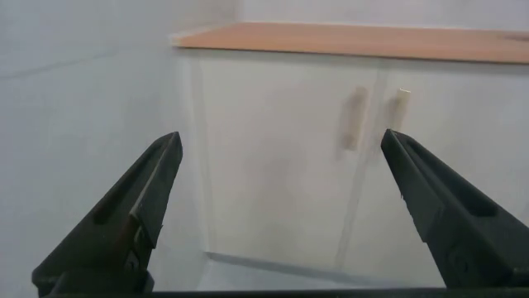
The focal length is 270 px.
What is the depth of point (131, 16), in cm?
43.5
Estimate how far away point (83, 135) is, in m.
0.378
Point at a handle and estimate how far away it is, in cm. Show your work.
Pixel: (357, 106)
Edges: (348, 149), (360, 87)
Size in the image = √((360 − 348)² + (149 − 87)²) = 63 px
True size ≈ 14.6 cm
Depth = focal length × true size ÷ size in the image = 270 × 14.6 ÷ 63 = 62.6 cm
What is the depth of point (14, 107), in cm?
28.9
